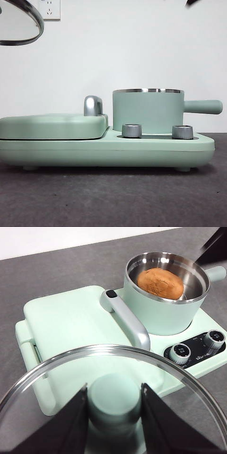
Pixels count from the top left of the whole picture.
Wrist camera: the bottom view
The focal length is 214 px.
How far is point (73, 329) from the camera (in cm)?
36.6
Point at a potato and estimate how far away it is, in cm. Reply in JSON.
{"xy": [161, 283], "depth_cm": 39.9}
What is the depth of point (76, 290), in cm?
43.7
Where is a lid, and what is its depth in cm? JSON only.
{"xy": [186, 390], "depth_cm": 17.4}
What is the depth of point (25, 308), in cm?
39.3
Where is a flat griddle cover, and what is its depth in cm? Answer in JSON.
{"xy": [71, 324], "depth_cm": 37.4}
